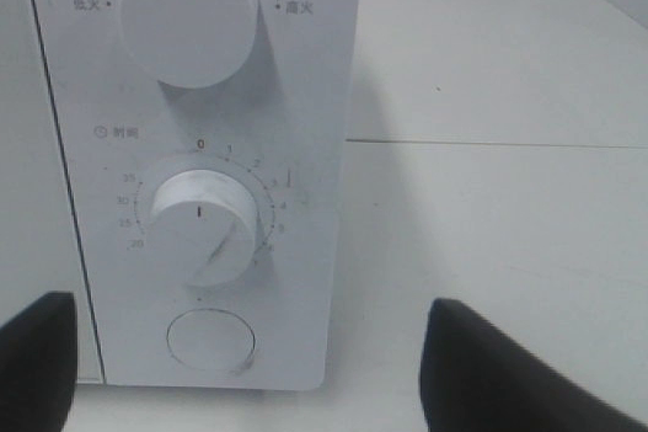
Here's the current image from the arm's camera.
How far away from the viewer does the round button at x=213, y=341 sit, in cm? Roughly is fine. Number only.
25
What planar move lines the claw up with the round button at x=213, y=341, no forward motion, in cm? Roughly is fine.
left: 1; down: 8
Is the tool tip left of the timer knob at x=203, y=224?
no
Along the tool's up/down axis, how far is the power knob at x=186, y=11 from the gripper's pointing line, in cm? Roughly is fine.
up: 6
